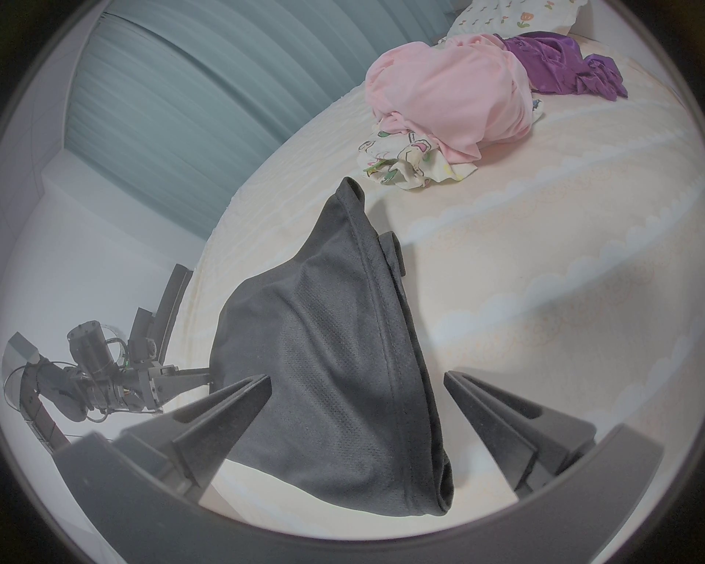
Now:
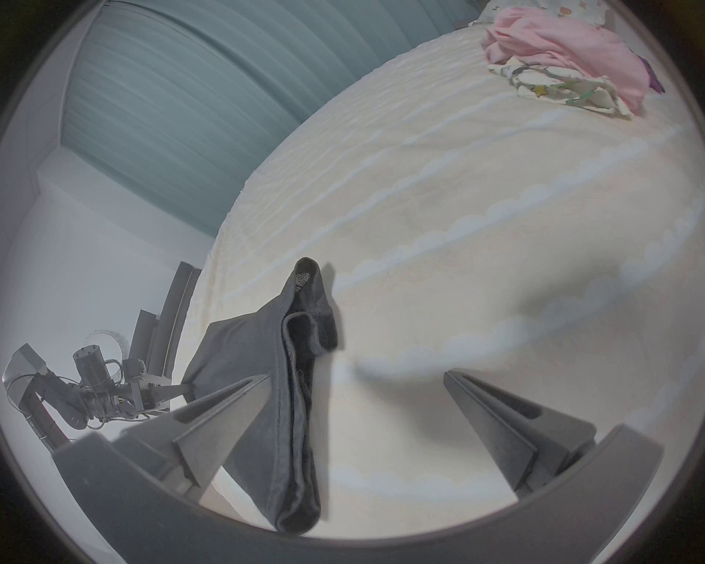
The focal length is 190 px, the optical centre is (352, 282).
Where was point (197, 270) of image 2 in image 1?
[190, 272]
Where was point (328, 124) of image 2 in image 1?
[280, 167]
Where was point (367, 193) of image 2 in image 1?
[255, 264]
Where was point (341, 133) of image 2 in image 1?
[275, 189]
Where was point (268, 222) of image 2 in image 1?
[225, 260]
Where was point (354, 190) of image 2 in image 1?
[253, 258]
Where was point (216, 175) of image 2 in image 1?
[208, 186]
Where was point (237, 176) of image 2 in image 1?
[227, 188]
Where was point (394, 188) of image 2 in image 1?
[262, 266]
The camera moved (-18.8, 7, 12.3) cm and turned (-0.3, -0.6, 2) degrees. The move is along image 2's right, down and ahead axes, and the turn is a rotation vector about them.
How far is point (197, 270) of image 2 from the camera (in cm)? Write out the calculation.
In image 1: (190, 272)
Lens distortion: too large to triangulate
Estimated depth: about 175.4 cm
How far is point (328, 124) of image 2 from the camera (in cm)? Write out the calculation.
In image 1: (280, 167)
Lens distortion: too large to triangulate
Estimated depth: about 46.3 cm
